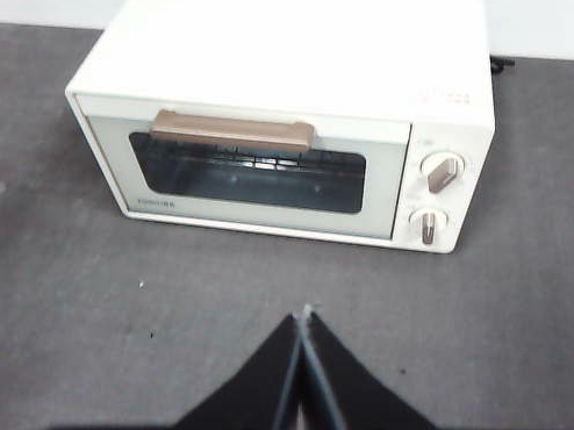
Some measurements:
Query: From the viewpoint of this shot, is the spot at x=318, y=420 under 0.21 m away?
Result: Yes.
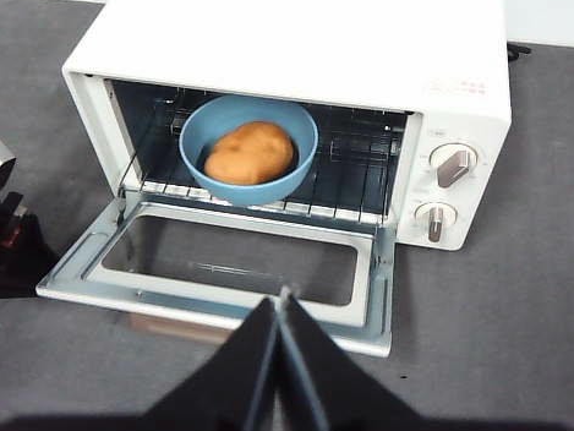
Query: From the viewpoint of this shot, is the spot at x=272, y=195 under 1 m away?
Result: Yes.
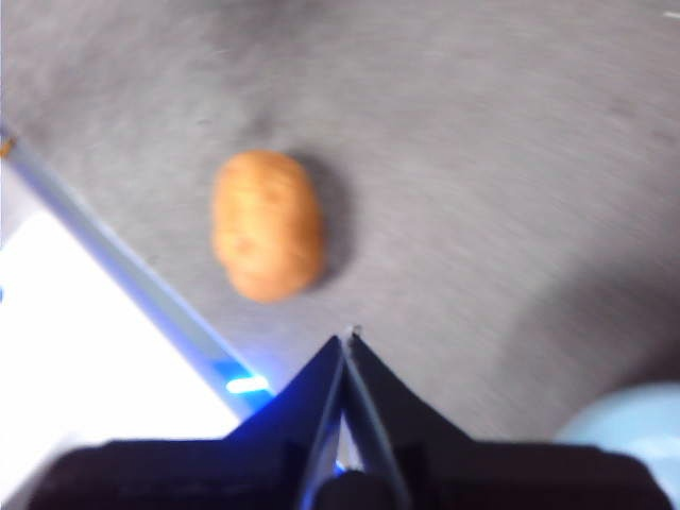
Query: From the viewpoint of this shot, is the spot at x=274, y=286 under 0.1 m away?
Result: No.
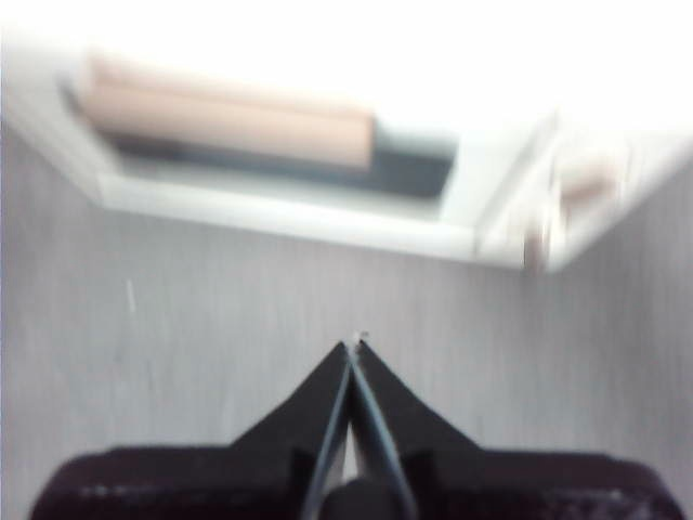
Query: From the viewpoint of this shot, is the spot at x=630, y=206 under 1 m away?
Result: Yes.
